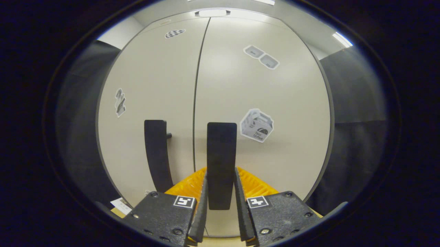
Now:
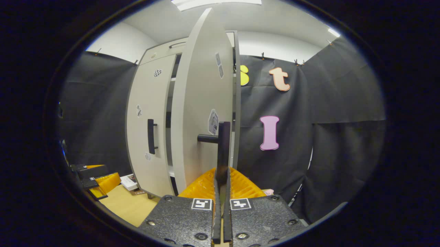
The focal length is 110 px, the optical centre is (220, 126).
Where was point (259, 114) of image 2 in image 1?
hidden
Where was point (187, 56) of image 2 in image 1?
moved
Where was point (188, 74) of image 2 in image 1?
moved
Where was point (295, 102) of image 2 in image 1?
hidden
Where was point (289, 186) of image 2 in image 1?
hidden
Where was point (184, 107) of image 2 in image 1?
moved
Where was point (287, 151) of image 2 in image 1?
hidden
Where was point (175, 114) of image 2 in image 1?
moved
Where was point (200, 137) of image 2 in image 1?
moved
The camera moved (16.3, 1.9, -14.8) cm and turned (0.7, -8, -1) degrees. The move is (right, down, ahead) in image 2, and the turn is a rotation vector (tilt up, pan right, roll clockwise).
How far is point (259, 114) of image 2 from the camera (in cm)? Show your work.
Match in image 1: hidden, so can't triangulate
Estimated depth ~ 78.0 cm
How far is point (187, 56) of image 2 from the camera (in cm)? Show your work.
Match in image 1: it moved, so can't triangulate
Estimated depth ~ 10.6 cm
